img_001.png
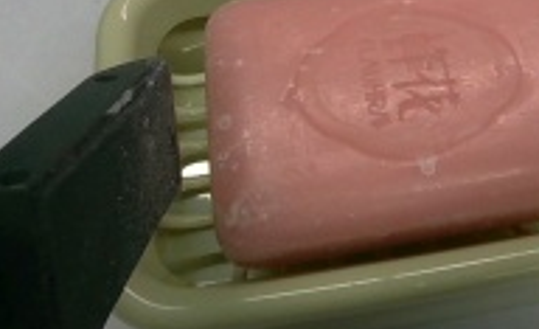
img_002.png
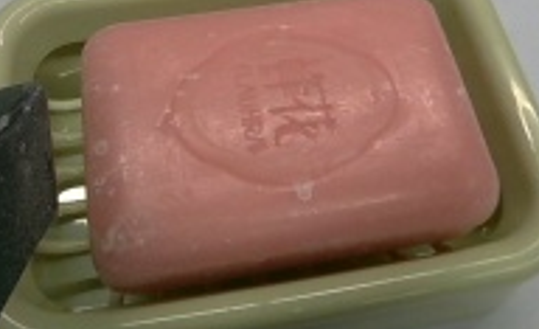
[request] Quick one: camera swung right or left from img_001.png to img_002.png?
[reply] right
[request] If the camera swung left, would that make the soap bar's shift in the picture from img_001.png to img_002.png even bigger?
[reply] no
